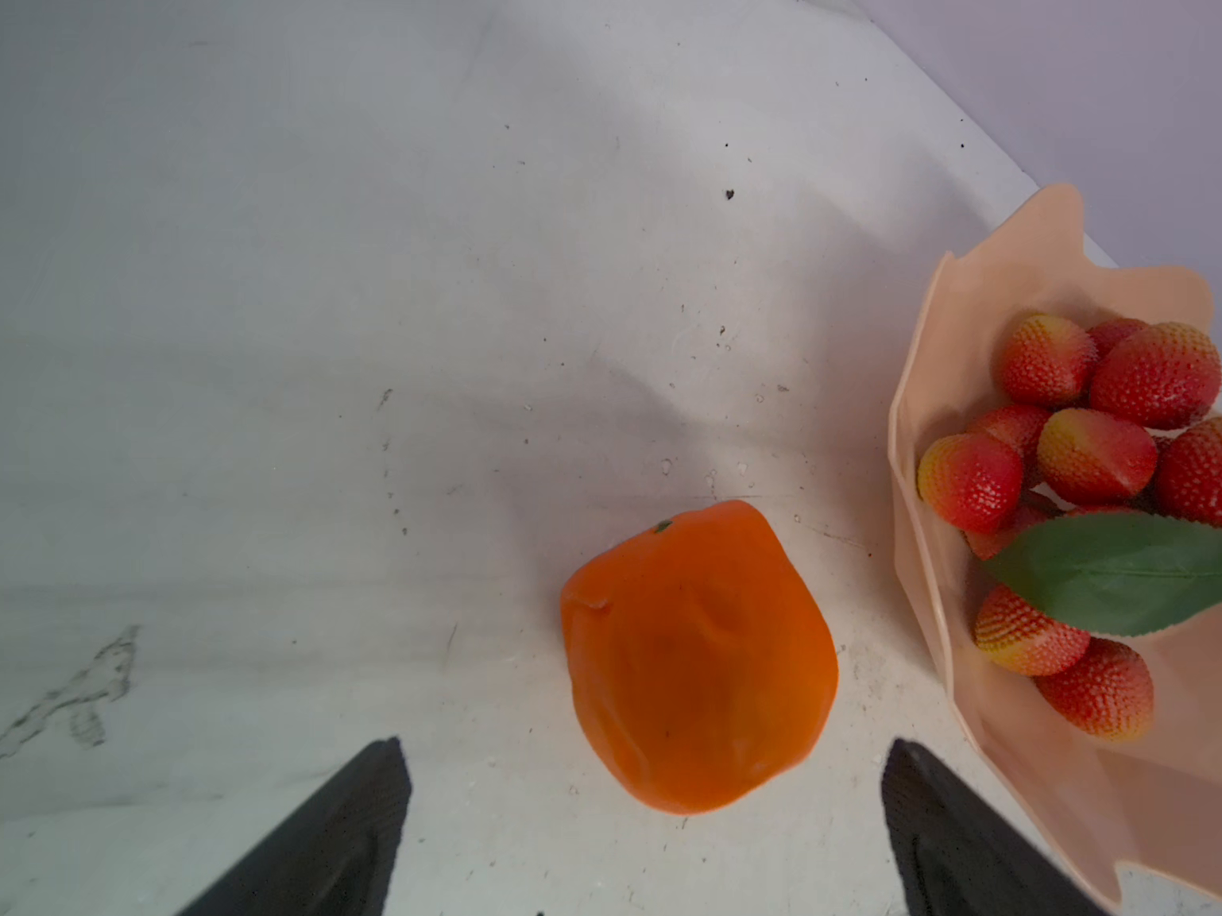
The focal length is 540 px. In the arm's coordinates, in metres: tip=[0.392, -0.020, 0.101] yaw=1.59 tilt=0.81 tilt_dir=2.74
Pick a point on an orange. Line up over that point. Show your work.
Orange: pixel (699, 647)
Where the gripper would land: (574, 731)
Error right in the image ≈ 0.020 m
Error up in the image ≈ 0.020 m
Image right, in the arm's axes = (cos(yaw), sin(yaw)) = (cos(1.59), sin(1.59)) = (-0.019, 1.000)
Image up, in the arm's axes = (-sin(yaw), cos(yaw)) = (-1.000, -0.019)
Move = error right · image right + error up · image up = 0.020 · (-0.019, 1.000) + 0.020 · (-1.000, -0.019) = (-0.020, 0.020) m
Target = tip + move = (0.392, -0.020) + (-0.020, 0.020) = (0.372, 0.000) m
Length of the move = √((-0.020)² + 0.020²) = 0.028 m
Lined up before moving (within 0.02 m)? 0.028 ≥ 0.02, so no
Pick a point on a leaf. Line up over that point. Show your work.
Leaf: pixel (1118, 573)
Where the gripper would land: (574, 731)
Error right in the image ≈ 0.178 m
Error up in the image ≈ 0.038 m
Image right, in the arm's axes = (cos(yaw), sin(yaw)) = (cos(1.59), sin(1.59)) = (-0.019, 1.000)
Image up, in the arm's axes = (-sin(yaw), cos(yaw)) = (-1.000, -0.019)
Move = error right · image right + error up · image up = 0.178 · (-0.019, 1.000) + 0.038 · (-1.000, -0.019) = (-0.041, 0.177) m
Target = tip + move = (0.392, -0.020) + (-0.041, 0.177) = (0.351, 0.157) m
Length of the move = √((-0.041)² + 0.177²) = 0.182 m
Lined up before moving (within 0.02 m)? 0.182 ≥ 0.02, so no
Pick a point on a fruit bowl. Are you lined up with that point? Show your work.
Fruit bowl: pixel (1138, 802)
Where the gripper would land: (574, 731)
Error right in the image ≈ 0.227 m
Error up in the image ≈ -0.041 m
Image right, in the arm's axes = (cos(yaw), sin(yaw)) = (cos(1.59), sin(1.59)) = (-0.019, 1.000)
Image up, in the arm's axes = (-sin(yaw), cos(yaw)) = (-1.000, -0.019)
Move = error right · image right + error up · image up = 0.227 · (-0.019, 1.000) + (-0.041) · (-1.000, -0.019) = (0.037, 0.228) m
Target = tip + move = (0.392, -0.020) + (0.037, 0.228) = (0.429, 0.208) m
Length of the move = √(0.037² + 0.228²) = 0.231 m
Lined up (within 0.02 m)? 0.231 ≥ 0.02, so no
